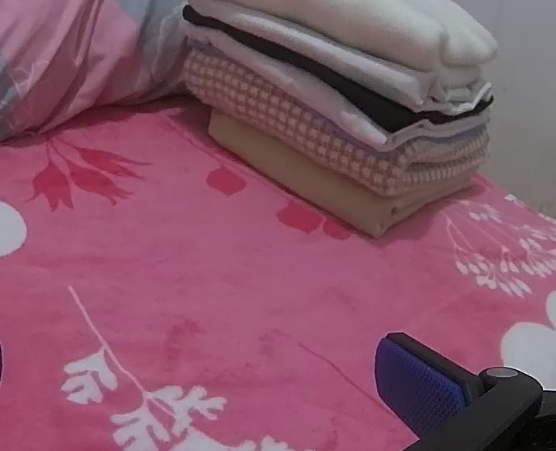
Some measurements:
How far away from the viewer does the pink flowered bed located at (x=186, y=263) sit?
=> Roughly 46.9 cm.
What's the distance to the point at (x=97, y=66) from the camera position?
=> Estimated at 60.5 cm.
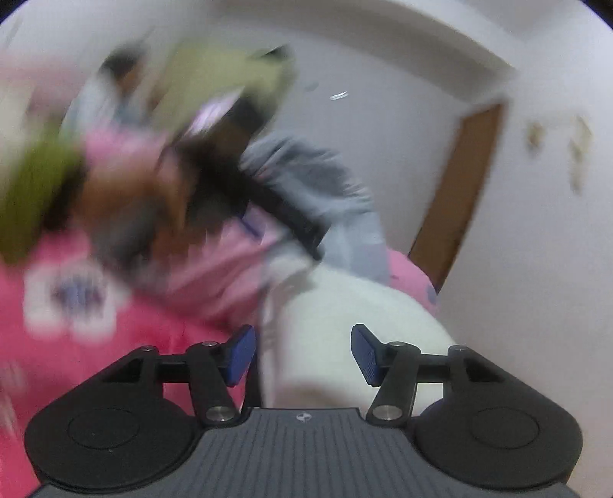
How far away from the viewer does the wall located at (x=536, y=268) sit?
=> Roughly 92.5 cm.
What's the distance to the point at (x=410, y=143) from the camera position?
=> Estimated at 233.2 cm.
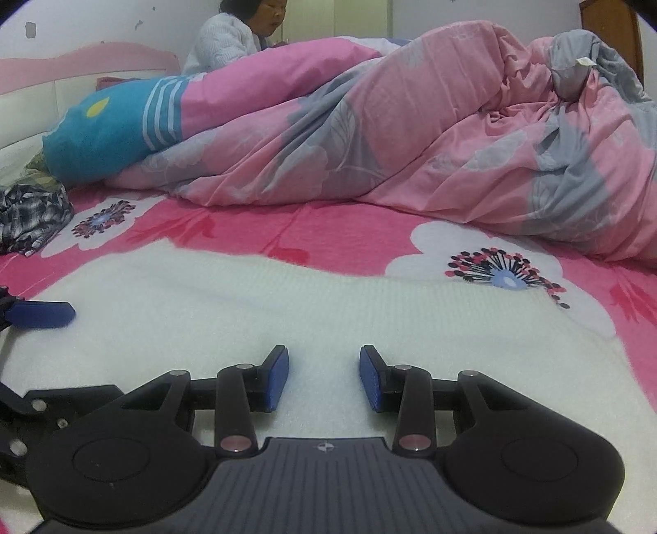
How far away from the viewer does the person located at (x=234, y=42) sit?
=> Roughly 70.2 cm.
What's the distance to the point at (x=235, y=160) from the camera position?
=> Estimated at 40.8 cm.
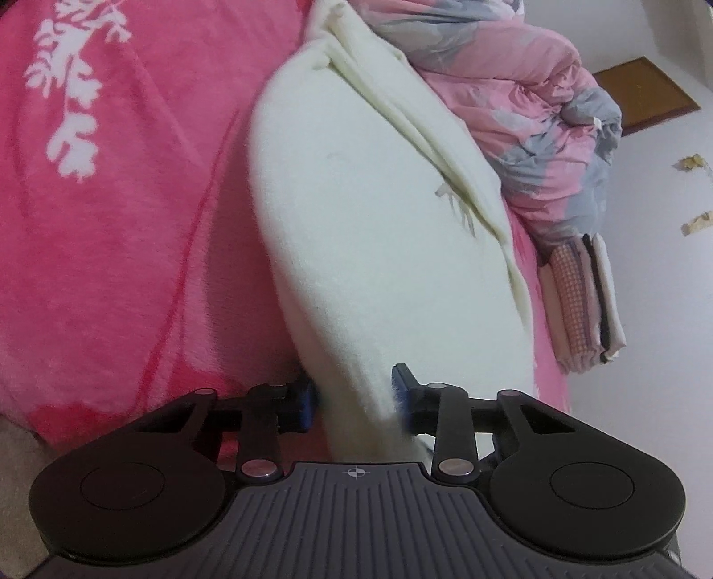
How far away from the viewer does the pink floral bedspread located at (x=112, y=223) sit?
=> Roughly 10.2 cm.
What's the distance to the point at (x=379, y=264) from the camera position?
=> Estimated at 21.5 cm.
